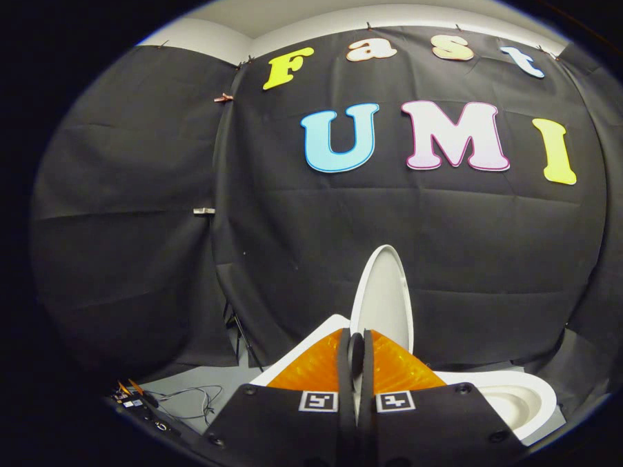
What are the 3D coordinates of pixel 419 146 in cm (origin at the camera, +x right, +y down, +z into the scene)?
(35.3, -35.1, 65.8)

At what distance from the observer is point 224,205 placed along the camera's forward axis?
3.469ft

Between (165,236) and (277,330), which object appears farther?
(277,330)

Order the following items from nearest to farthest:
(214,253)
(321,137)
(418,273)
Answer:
(418,273)
(321,137)
(214,253)

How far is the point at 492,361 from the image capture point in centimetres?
57.1

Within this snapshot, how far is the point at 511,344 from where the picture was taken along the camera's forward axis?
1.737 feet

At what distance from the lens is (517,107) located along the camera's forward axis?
1.520 feet

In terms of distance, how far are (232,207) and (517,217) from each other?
3.874ft

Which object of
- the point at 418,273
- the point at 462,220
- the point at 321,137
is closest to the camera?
the point at 462,220

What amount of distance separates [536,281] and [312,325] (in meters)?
0.952

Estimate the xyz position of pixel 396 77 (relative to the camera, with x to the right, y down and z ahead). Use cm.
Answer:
(29.9, -76.1, 68.1)

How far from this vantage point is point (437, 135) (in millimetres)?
629

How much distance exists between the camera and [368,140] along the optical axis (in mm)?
737

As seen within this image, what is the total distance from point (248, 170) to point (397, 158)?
655mm

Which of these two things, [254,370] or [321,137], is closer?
[321,137]

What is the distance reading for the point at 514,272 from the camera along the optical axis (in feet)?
1.716

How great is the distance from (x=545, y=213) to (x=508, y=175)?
0.693ft

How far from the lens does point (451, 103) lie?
1.951ft

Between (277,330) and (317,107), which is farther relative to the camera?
(277,330)

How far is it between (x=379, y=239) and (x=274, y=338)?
2.816 feet

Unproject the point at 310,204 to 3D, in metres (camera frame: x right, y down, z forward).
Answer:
(-0.005, -0.126, 0.857)

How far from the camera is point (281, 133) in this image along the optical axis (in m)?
0.897

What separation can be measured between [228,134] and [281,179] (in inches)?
18.38
